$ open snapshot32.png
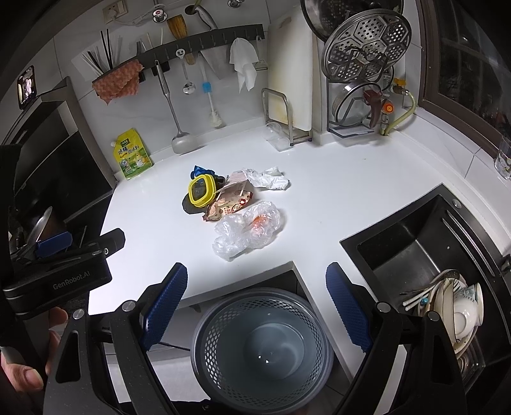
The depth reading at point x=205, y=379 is 272 mm.
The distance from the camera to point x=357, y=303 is 76 mm.
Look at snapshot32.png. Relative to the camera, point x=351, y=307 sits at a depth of 80 mm.
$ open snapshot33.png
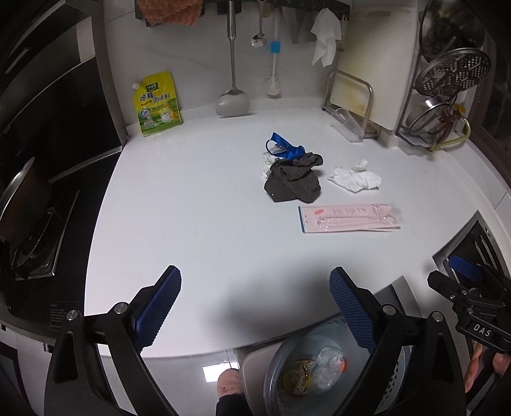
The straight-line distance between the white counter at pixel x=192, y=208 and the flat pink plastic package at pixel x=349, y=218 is 261 mm.
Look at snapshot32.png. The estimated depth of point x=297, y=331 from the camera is 483 mm.
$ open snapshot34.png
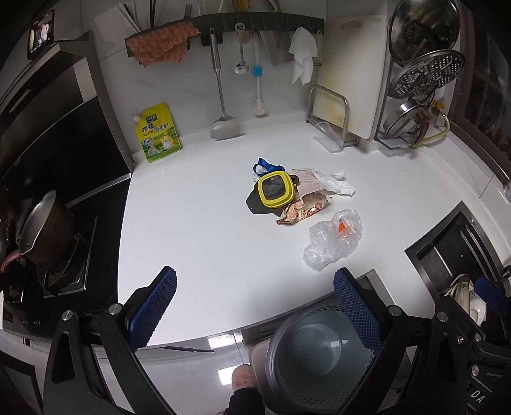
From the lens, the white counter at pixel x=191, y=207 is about 432 mm away.
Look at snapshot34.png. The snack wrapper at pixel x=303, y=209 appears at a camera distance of 387 mm.
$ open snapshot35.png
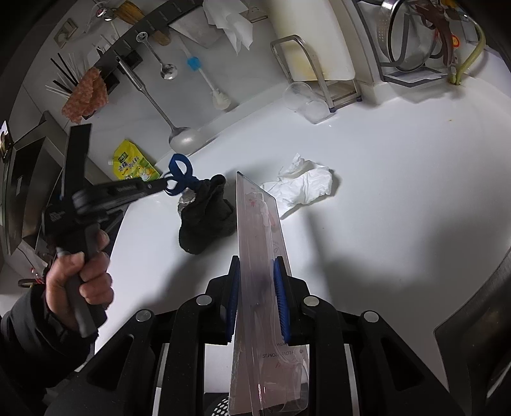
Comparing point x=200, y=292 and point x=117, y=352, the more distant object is point x=200, y=292.
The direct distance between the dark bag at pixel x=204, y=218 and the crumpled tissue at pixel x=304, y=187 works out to 134 mm.
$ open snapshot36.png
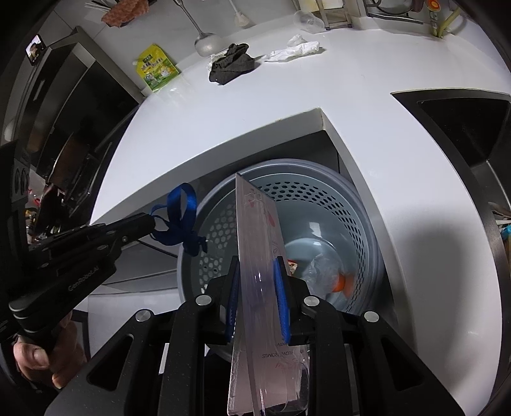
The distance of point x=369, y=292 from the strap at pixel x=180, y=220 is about 201 mm.
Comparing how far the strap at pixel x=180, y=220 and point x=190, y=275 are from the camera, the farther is point x=190, y=275.
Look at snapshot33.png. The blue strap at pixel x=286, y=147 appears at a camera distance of 316 mm.
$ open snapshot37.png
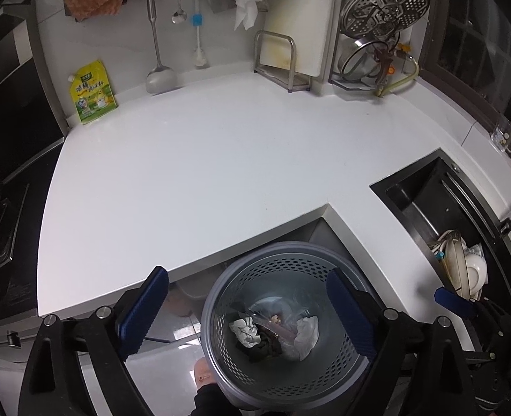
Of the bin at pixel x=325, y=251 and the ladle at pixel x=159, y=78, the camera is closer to the bin.
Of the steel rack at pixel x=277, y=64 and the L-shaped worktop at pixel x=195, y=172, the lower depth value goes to the L-shaped worktop.
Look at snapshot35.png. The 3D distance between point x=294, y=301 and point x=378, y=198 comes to 166 mm.
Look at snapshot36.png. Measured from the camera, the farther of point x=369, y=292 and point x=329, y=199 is point x=329, y=199.
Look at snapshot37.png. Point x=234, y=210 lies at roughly 293 mm from the camera.
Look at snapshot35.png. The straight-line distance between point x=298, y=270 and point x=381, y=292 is 85 mm.
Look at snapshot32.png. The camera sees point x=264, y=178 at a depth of 466 mm.
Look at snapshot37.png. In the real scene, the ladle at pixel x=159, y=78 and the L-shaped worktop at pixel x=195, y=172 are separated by 388 mm, point to point.
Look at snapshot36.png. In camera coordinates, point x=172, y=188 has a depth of 278 mm.
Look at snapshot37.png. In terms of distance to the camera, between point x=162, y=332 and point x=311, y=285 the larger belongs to point x=162, y=332.
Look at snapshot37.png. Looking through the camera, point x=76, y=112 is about 434 mm away.
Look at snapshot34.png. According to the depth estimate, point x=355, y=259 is 326 mm from the camera.
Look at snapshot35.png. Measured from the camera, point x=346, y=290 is 151 mm away.
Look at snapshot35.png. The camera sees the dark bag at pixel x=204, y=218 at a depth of 257 mm.
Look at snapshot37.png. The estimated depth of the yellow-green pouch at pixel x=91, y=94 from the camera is 428 mm.
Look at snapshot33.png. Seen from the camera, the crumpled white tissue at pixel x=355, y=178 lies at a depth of 346 mm.
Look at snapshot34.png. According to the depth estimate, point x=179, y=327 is 263 mm from the camera.
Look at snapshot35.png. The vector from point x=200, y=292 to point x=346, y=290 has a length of 169 mm.
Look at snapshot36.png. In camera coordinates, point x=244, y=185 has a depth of 164 mm.
